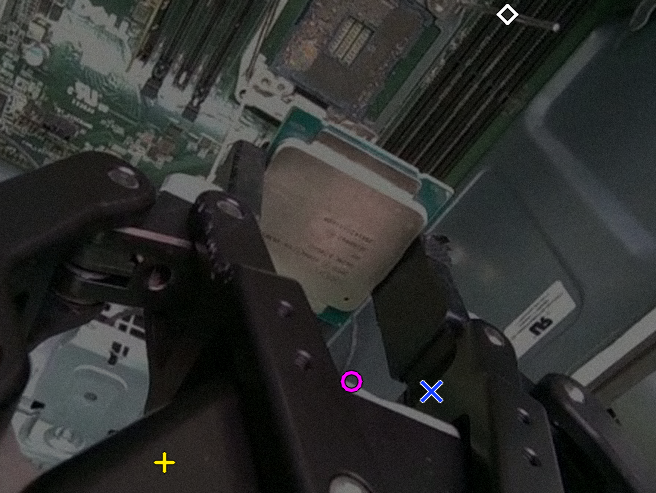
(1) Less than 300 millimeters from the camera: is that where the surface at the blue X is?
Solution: Yes.
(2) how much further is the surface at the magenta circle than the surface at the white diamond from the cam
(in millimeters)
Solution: 55 millimeters more distance.
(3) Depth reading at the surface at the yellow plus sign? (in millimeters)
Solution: Approximately 63 millimeters.
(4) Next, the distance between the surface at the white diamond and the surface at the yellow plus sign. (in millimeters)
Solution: I get 254 millimeters.
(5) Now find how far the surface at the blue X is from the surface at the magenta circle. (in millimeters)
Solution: 201 millimeters
